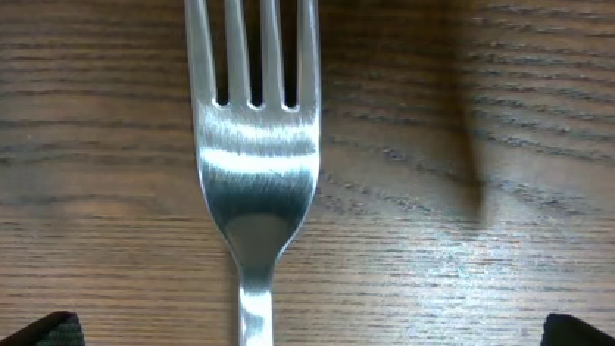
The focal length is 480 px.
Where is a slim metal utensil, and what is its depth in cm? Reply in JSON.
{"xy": [256, 139], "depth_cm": 10.1}
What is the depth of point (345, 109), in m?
0.101
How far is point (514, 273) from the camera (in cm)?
11.8
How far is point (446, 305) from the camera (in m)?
0.122
